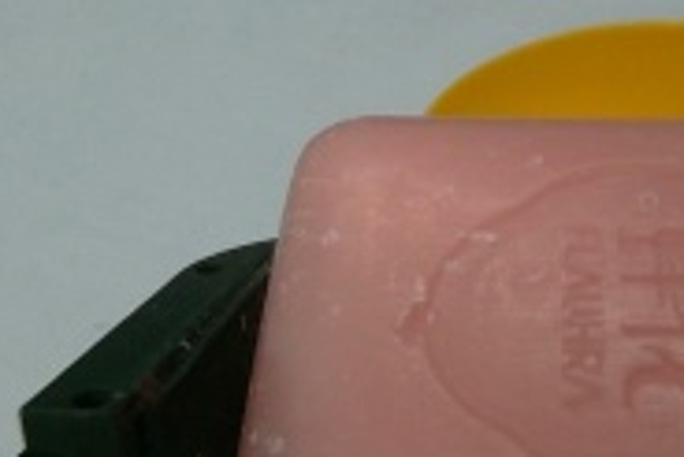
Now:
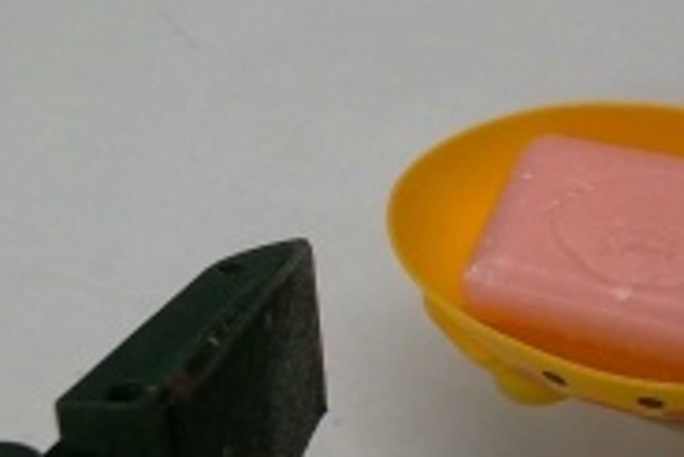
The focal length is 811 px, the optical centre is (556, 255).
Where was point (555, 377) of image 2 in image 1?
hidden
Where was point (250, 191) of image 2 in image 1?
[274, 131]
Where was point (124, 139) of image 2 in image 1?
[143, 78]
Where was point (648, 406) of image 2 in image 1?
out of view
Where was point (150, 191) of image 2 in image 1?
[170, 132]
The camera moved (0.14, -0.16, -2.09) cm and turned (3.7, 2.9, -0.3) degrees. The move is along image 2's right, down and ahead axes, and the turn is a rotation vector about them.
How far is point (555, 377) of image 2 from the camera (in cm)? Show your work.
Match in image 1: hidden, so can't triangulate
Depth ≈ 17.2 cm
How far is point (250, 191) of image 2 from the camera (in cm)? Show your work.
Match in image 1: (274, 131)
Lens distortion: small
With the camera's turn undone = (274, 131) rotated by (-3.7, -2.9, 0.3) degrees = (230, 181)
Shift in x = 230 - 250 = -20 px
Pixels from centre = 230 - 556 = -326 px
Depth = (focal length × move right - pixels from centre × move ahead) / shift = (811 × 0.14 - (-326) × (-2.09)) / (-20) = (113.54 - 681.34) / (-20) = -567.8 / (-20) = 28.4 cm
